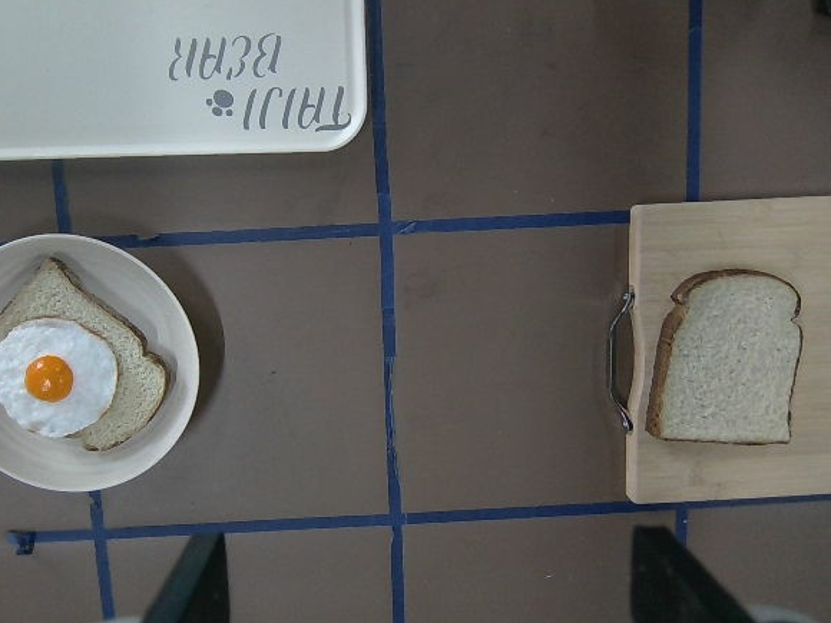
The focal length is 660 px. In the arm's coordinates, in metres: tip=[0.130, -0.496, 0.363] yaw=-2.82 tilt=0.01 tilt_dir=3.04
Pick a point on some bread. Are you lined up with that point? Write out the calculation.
Bread: pixel (731, 341)
Where the gripper would land: (387, 334)
Offset right in the picture ~ 0.260 m
Offset up in the picture ~ -0.008 m
Picture right, in the arm's axes = (cos(yaw), sin(yaw)) = (cos(-2.82), sin(-2.82)) = (-0.949, -0.316)
Picture up, in the arm's axes = (-sin(yaw), cos(yaw)) = (0.316, -0.949)
Move = offset right * picture right + offset up * picture up = 0.260 * (-0.949, -0.316) + (-0.008) * (0.316, -0.949) = (-0.249, -0.075) m
Goal = tip + move = (0.130, -0.496) + (-0.249, -0.075) = (-0.119, -0.571) m
Distance to move = sqrt((-0.249)**2 + (-0.075)**2) = 0.260 m
Lined up (within 0.02 m)? 0.260 >= 0.02, so no
